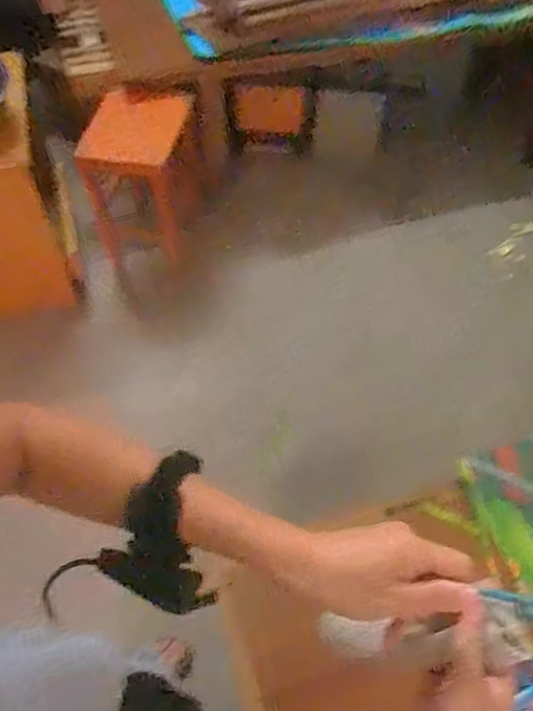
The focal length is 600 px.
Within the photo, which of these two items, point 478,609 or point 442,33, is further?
point 442,33

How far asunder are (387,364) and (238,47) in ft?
3.786

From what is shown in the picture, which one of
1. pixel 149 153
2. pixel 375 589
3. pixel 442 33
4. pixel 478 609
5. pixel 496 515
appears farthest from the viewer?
pixel 442 33

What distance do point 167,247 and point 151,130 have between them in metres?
0.420

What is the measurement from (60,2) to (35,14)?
0.145 meters

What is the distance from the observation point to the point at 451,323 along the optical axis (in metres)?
2.108

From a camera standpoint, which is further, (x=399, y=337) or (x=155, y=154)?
(x=399, y=337)

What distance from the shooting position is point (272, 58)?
187.8 centimetres

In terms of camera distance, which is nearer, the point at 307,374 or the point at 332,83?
the point at 332,83

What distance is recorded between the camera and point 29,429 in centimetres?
40.0

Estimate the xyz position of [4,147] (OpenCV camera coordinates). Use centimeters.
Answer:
(-65.9, -52.4, 155.3)

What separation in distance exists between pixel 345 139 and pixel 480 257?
2.070 ft

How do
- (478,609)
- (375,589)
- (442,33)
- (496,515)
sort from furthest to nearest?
(442,33) > (496,515) > (478,609) > (375,589)

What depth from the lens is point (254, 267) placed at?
7.031 ft

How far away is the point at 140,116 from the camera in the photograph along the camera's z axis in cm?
170.5

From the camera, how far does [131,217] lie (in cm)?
195.1

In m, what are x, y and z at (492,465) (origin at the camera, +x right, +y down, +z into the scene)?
(0.362, 0.176, 0.936)

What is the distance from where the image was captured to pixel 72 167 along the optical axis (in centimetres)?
181.4

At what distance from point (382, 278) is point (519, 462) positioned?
4.274 feet

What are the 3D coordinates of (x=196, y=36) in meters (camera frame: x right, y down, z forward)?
(-0.202, -0.940, 1.802)

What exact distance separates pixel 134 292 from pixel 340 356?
77.3cm

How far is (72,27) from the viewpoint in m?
1.836

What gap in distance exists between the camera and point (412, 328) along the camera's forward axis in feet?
7.127
